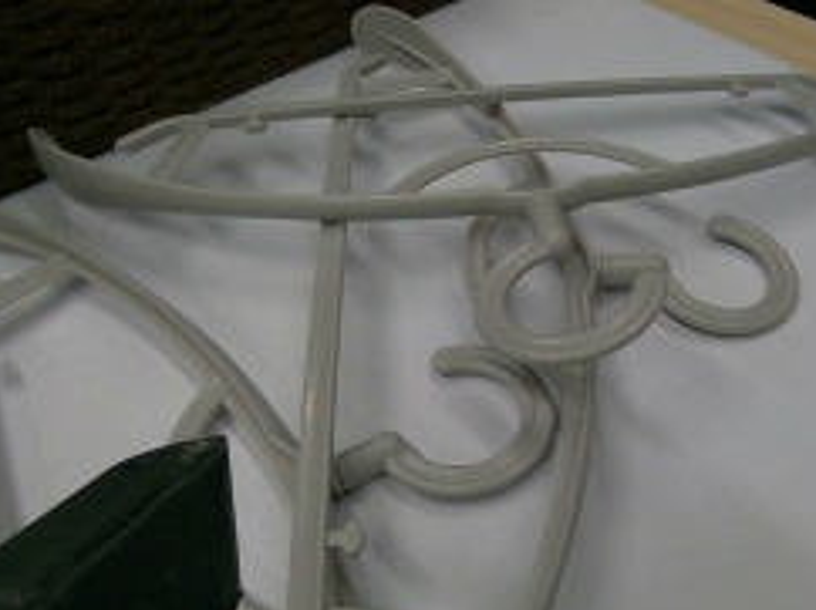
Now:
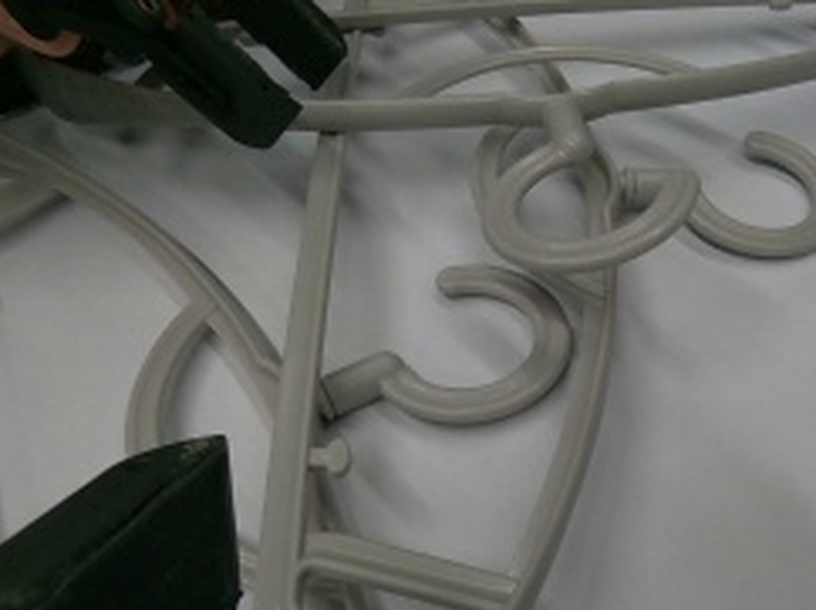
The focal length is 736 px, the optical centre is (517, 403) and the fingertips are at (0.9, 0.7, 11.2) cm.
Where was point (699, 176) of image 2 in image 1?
[668, 260]
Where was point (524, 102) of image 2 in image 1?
[509, 197]
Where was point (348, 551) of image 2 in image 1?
out of view
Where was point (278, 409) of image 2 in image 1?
[295, 490]
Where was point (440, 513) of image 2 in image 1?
[444, 584]
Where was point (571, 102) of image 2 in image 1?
[553, 199]
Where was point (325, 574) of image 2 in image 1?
out of view
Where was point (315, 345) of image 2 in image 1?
[327, 427]
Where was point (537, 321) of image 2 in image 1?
[524, 399]
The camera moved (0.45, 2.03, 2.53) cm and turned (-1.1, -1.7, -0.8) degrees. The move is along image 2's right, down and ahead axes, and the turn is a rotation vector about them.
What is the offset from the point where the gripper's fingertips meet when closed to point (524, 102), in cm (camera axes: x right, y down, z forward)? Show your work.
In image 1: (509, 197)
Lens distortion: small
Without the rotation = (509, 197) rotated by (1.1, 1.7, 0.8) degrees = (534, 182)
Disparity in y = 182 - 102 = 80 px
Pixels from centre = 182 - 403 = -221 px
Depth = (focal length · move down - pixels from centre · move ahead) / disparity = (736 · 2.03 - (-221) · 2.53) / 80 = (1494.08 - (-559.13)) / 80 = 2053.21 / 80 = 25.7 cm
Right of the camera = (x - centre x) · depth / focal length = (524 - 517) · 25.7 / 736 = 0.2 cm
Down from the camera = (y - centre y) · depth / focal length = (102 - 403) · 25.7 / 736 = -10.5 cm
From the fingertips = (right, down, depth) - fingertips = (0.2, -10.5, 25.7) - (0.9, 0.7, 11.2) = (-0.7, -11.2, 14.5) cm
Would the fingertips close on that exact spot? no
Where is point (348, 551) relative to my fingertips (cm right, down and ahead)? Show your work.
In image 1: out of view, so can't triangulate
Estimated depth ≈ 17.8 cm
Right of the camera = (x - centre x) · depth / focal length = (348 - 517) · 17.8 / 736 = -4.1 cm
Down from the camera = (y - centre y) · depth / focal length = (551 - 403) · 17.8 / 736 = 3.6 cm
From the fingertips = (right, down, depth) - fingertips = (-4.1, 3.6, 17.8) - (0.9, 0.7, 11.2) = (-5.0, 2.9, 6.6) cm
Would the fingertips close on that exact spot? no
